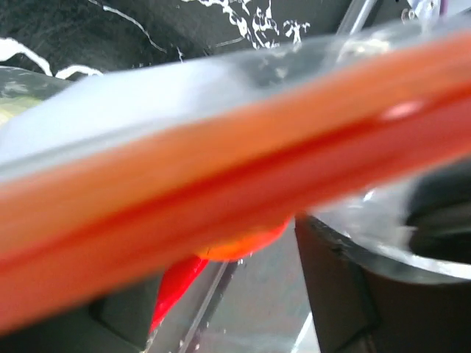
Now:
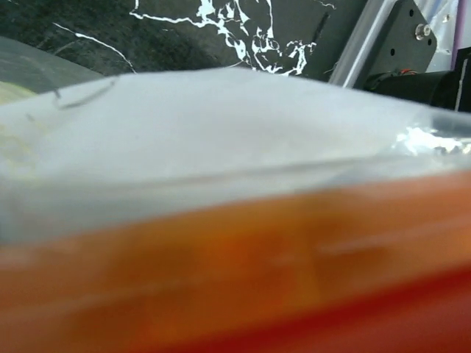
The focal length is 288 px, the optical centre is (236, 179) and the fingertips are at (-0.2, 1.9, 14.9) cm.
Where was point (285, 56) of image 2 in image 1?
[282, 34]
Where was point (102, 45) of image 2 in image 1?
[124, 18]
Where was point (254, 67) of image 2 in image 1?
[254, 42]
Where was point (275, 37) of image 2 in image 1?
[273, 17]
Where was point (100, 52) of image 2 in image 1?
[123, 23]
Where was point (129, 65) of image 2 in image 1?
[147, 36]
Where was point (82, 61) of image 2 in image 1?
[107, 31]
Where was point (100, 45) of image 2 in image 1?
[122, 18]
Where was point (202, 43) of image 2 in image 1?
[209, 19]
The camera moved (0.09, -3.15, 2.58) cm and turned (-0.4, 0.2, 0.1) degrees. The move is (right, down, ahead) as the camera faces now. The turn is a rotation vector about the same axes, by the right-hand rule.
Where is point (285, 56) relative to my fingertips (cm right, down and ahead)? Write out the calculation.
Match in image 1: (282, 34)
Lens distortion: small
With the camera's turn undone = (282, 34) rotated by (0.4, -0.2, -0.1) degrees = (281, 31)
Shift in y = 31 - 56 = -25 px
Pixels from centre = 31 - 179 = -148 px
Depth = (focal length * move down - pixels from centre * move ahead) / shift = (288 * (-3.15) - (-148) * 2.58) / (-25) = (-907.2 - (-381.84)) / (-25) = -525.36 / (-25) = 21.0 cm
Right of the camera = (x - centre x) * depth / focal length = (285 - 236) * 21.0 / 288 = 3.6 cm
Down from the camera = (y - centre y) * depth / focal length = (56 - 179) * 21.0 / 288 = -9.0 cm
Offset = (right, down, depth) - fingertips = (3.6, -9.0, 21.0) - (-0.2, 1.9, 14.9) = (3.8, -10.9, 6.1) cm
Would the fingertips close on that exact spot? no
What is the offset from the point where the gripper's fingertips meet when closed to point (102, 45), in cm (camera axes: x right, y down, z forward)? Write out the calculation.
Match in image 1: (124, 18)
Lens distortion: small
With the camera's turn undone = (124, 18) rotated by (0.4, -0.2, -0.1) degrees = (122, 15)
Shift in y = 15 - 45 = -30 px
Pixels from centre = 15 - 179 = -164 px
Depth = (focal length * move down - pixels from centre * move ahead) / shift = (288 * (-3.15) - (-164) * 2.58) / (-30) = (-907.2 - (-423.12)) / (-30) = -484.08 / (-30) = 16.1 cm
Right of the camera: about -7.6 cm
Down from the camera: about -7.6 cm
Offset = (right, down, depth) - fingertips = (-7.6, -7.6, 16.1) - (-0.2, 1.9, 14.9) = (-7.4, -9.5, 1.2) cm
Would the fingertips close on that exact spot? no
